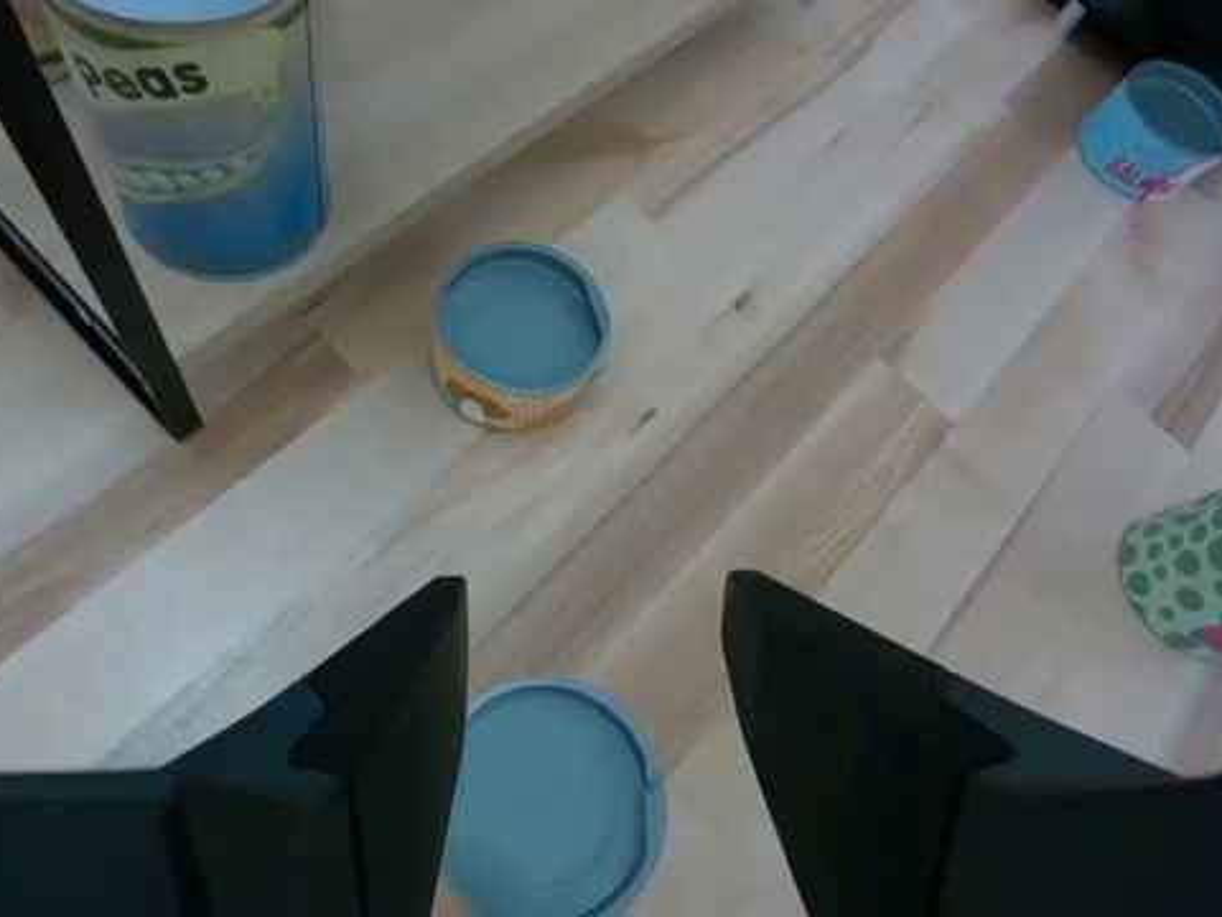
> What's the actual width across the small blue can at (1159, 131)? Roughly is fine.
7 cm
